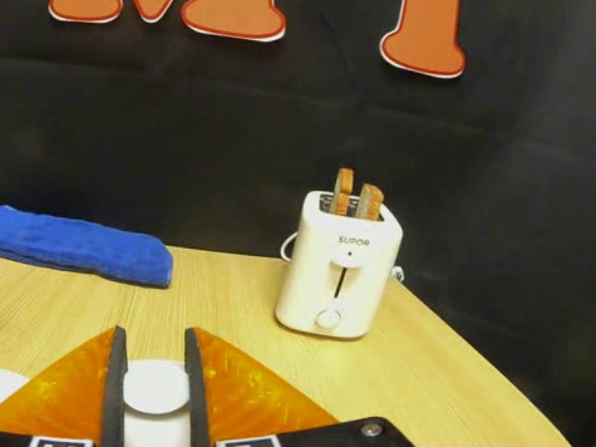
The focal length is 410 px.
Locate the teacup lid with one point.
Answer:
[156,386]

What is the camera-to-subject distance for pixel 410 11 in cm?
51.3

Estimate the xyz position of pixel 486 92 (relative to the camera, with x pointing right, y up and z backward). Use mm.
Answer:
(325, 210, -574)

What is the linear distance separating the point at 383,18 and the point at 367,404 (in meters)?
0.549

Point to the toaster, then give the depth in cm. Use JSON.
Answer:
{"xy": [339, 266], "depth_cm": 43.8}

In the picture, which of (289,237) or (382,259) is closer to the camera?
(382,259)

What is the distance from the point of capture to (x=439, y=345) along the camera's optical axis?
1.536 ft

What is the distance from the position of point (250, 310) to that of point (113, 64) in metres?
0.448

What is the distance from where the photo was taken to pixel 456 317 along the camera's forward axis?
720mm

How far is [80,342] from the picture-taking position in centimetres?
35.8

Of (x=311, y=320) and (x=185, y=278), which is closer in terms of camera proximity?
(x=311, y=320)

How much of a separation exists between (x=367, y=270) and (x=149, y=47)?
1.485 ft

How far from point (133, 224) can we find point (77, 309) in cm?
23.8

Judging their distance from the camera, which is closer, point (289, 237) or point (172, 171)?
point (172, 171)

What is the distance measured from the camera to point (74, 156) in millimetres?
553

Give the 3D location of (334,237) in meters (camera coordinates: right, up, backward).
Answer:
(0.040, -0.018, -0.433)

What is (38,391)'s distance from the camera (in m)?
0.092

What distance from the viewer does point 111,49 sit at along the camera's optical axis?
1.612 ft

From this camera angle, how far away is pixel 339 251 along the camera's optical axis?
1.416 ft
